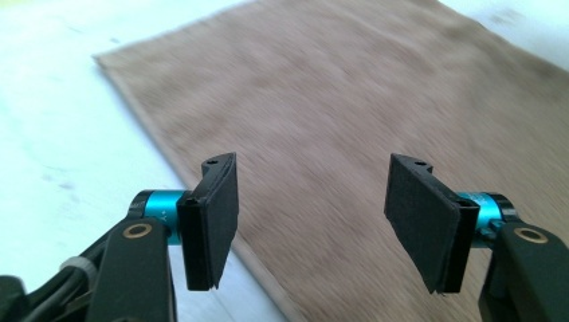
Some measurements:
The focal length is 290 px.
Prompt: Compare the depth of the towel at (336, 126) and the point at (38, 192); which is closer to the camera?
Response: The point at (38, 192)

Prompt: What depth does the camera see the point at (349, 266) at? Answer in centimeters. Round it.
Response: 16 centimeters

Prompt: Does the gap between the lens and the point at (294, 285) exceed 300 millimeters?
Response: No

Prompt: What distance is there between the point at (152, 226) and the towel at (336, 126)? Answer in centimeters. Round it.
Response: 17 centimeters

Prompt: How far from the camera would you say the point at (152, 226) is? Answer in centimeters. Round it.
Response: 7 centimeters

